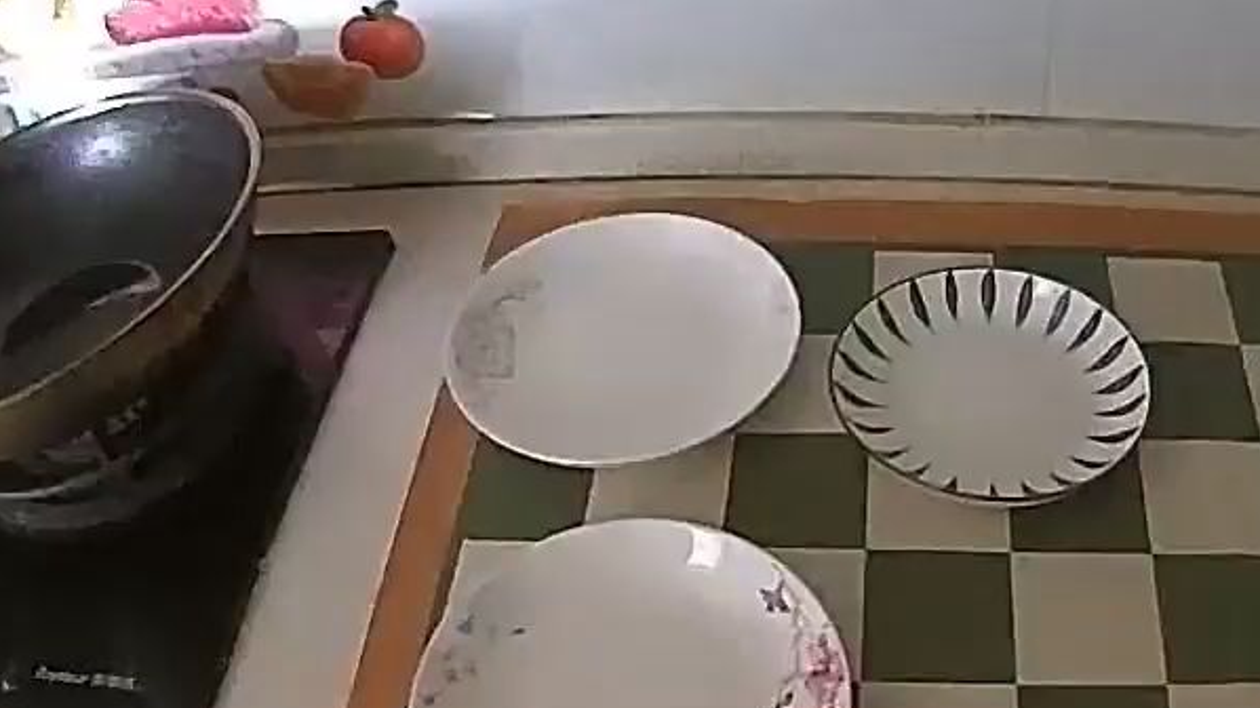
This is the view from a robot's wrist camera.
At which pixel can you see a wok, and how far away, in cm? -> (x=49, y=279), 75.0 cm
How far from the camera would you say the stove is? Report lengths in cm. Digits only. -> 67.9
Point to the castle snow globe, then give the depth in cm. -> Can't see any castle snow globe
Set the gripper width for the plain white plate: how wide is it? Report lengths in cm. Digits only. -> 21.2
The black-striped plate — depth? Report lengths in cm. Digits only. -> 75.6
